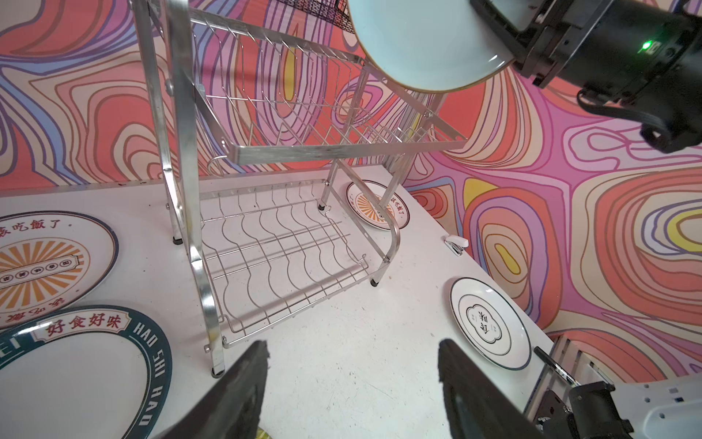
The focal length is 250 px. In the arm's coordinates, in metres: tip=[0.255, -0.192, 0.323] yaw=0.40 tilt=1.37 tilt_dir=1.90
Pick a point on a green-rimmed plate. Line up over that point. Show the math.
Green-rimmed plate: at (76, 365)
Where the gripper would land: below the picture
Gap right in the picture ≈ -0.226 m
Gap up in the picture ≈ 0.082 m
Picture right, in the arm's axes = (cos(yaw), sin(yaw)) = (cos(0.40), sin(0.40)) = (0.921, 0.389)
Picture up, in the arm's axes = (-sin(yaw), cos(yaw)) = (-0.389, 0.921)
Move = gap right × picture right + gap up × picture up = -0.226 × (0.921, 0.389) + 0.082 × (-0.389, 0.921) = (-0.240, -0.012) m
New position = tip + move = (0.255, -0.192) + (-0.240, -0.012) = (0.015, -0.204) m
Distance to move = √((-0.240)² + (-0.012)²) = 0.240 m
Already lined up (within 0.02 m)? 0.240 ≥ 0.02, so no
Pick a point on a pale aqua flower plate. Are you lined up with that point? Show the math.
Pale aqua flower plate: at (425, 41)
Where the gripper would land: below the picture
Gap right in the picture ≈ 0.047 m
Gap up in the picture ≈ 0.265 m
Picture right, in the arm's axes = (cos(yaw), sin(yaw)) = (cos(0.40), sin(0.40)) = (0.921, 0.389)
Picture up, in the arm's axes = (-sin(yaw), cos(yaw)) = (-0.389, 0.921)
Move = gap right × picture right + gap up × picture up = 0.047 × (0.921, 0.389) + 0.265 × (-0.389, 0.921) = (-0.060, 0.262) m
New position = tip + move = (0.255, -0.192) + (-0.060, 0.262) = (0.195, 0.070) m
Distance to move = √((-0.060)² + 0.262²) = 0.269 m
Lined up (within 0.02 m)? 0.269 ≥ 0.02, so no
